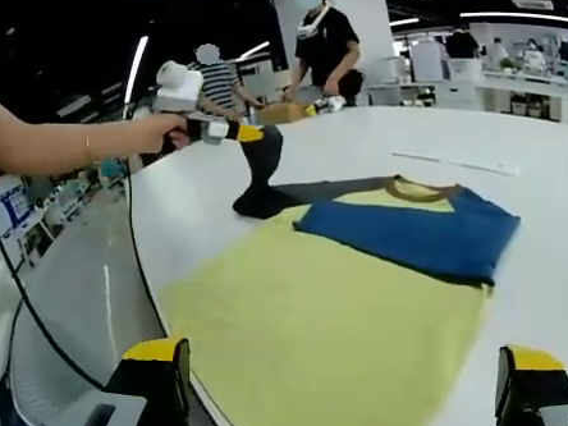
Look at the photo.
### which of the strip at (454, 163) and the T-shirt at (326, 312) does the camera see from farther away
A: the T-shirt
B: the strip
B

### nearer the camera? point (376, 83) or point (402, 330)
A: point (376, 83)
B: point (402, 330)
B

### Work out which of point (521, 73) and point (317, 289) is closer to the camera.
A: point (521, 73)
B: point (317, 289)
B

